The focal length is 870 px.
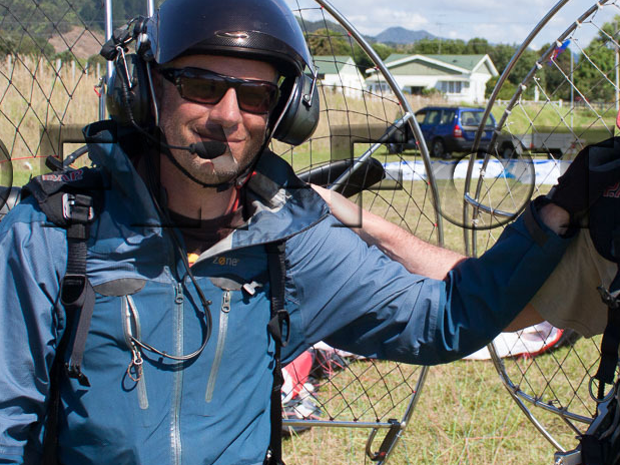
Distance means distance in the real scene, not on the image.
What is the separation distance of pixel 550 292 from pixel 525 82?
101 cm

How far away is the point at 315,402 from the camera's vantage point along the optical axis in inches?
206

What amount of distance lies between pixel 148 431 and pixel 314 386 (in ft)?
13.2

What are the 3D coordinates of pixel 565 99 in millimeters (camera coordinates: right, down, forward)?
(1205, -625, 3986)

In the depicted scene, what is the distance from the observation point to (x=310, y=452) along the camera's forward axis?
5.74 meters

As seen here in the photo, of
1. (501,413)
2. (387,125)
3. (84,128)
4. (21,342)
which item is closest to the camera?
(21,342)

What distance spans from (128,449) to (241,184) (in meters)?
0.71

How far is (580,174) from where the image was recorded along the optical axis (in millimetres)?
2312

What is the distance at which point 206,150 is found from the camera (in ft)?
7.03

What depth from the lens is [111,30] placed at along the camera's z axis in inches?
117

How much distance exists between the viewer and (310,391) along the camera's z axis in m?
5.80

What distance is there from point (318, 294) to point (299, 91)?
0.55 metres

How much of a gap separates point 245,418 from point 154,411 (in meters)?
0.25

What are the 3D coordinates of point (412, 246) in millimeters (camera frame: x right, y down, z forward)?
(329, 42, 2781)

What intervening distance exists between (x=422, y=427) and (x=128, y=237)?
4.54 metres

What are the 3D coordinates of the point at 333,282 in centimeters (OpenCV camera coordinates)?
(7, 13, 243)

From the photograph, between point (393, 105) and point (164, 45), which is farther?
point (393, 105)

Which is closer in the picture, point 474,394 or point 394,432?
point 394,432

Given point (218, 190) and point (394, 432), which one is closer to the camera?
point (218, 190)

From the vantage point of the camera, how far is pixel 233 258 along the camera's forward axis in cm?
230

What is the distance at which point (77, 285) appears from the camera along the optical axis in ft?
6.87

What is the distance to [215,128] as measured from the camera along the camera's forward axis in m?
2.18

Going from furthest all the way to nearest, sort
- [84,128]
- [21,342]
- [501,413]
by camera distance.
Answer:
[501,413] > [84,128] > [21,342]
